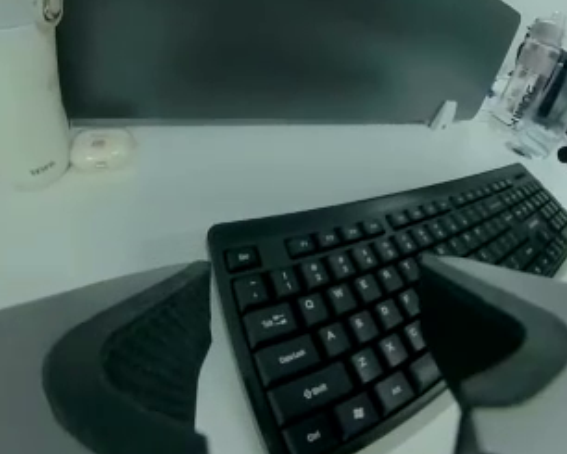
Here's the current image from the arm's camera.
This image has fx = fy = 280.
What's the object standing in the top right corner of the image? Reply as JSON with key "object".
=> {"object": "clear bottle"}
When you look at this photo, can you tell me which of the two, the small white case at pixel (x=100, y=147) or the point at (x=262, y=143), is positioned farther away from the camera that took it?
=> the point at (x=262, y=143)
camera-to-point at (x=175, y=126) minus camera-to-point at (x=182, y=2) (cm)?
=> 11 cm
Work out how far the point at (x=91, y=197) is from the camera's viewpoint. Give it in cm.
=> 21 cm
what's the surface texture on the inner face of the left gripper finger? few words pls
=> ridged, fine parallel grooves
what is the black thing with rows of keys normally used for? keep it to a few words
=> typing on a computer
